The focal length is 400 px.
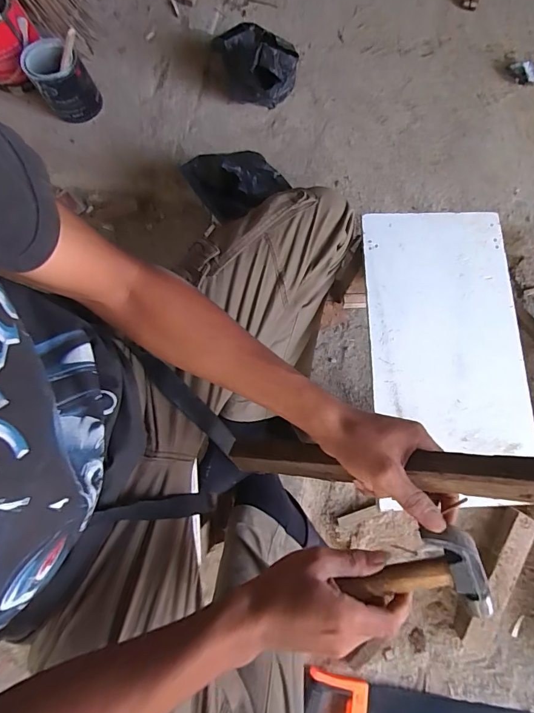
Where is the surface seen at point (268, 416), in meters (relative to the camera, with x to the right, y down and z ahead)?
(0.008, 0.086, 0.662)

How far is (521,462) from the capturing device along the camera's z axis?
30.8cm

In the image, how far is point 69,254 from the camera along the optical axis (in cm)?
32.4

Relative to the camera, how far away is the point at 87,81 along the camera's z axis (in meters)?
0.843

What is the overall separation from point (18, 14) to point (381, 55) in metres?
0.799

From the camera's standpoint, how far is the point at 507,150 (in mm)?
827

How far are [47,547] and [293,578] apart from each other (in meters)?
0.199

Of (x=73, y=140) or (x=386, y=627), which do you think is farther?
(x=73, y=140)

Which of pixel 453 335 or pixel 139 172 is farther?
pixel 139 172

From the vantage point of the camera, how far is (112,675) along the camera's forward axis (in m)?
0.373

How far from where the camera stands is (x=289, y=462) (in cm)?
43.5

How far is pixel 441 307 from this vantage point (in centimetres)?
57.4

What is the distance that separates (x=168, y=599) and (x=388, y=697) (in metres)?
0.526

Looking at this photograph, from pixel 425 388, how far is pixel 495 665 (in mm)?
554

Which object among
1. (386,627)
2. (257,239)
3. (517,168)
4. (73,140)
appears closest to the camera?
(386,627)

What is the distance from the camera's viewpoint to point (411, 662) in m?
0.763

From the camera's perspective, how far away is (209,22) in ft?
3.010

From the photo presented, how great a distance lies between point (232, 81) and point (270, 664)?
0.990m

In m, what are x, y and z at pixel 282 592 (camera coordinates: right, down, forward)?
(0.017, 0.195, 0.378)

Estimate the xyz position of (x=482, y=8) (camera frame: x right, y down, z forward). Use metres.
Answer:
(0.571, -0.925, 0.888)

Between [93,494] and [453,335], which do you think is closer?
[93,494]

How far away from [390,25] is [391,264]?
0.737m

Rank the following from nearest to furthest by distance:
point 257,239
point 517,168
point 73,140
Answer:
1. point 257,239
2. point 517,168
3. point 73,140
